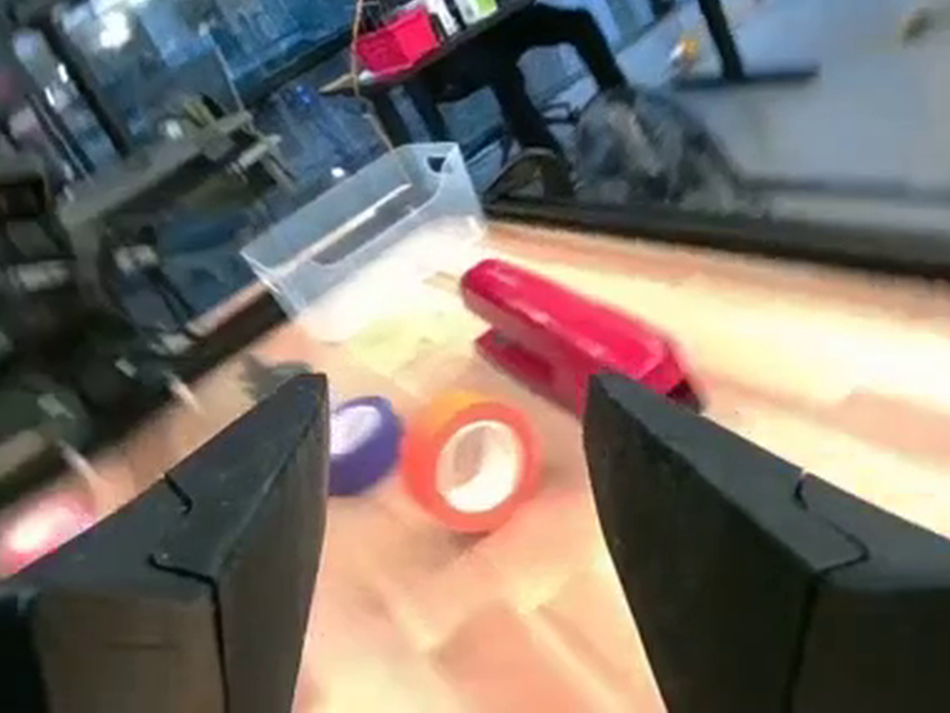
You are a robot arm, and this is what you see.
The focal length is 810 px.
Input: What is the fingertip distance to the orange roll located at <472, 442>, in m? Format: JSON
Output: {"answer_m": 0.267}
